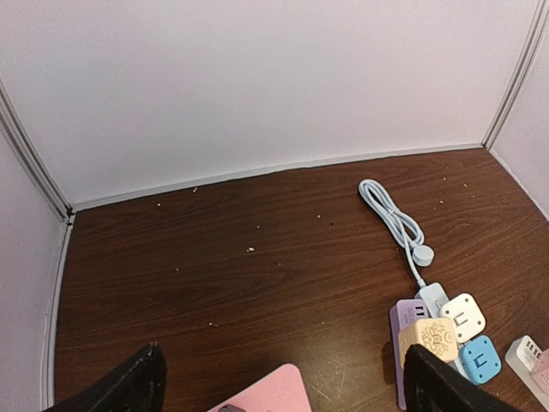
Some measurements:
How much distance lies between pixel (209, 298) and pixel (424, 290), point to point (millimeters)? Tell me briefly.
~329 mm
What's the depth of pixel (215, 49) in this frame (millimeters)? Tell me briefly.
Looks like 411 mm.
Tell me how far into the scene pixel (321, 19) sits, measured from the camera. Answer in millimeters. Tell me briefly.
Approximately 412 mm.
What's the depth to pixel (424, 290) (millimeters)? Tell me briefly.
I'd say 398 mm.
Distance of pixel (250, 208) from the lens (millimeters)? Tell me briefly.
Roughly 537 mm.
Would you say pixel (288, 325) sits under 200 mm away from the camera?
No.
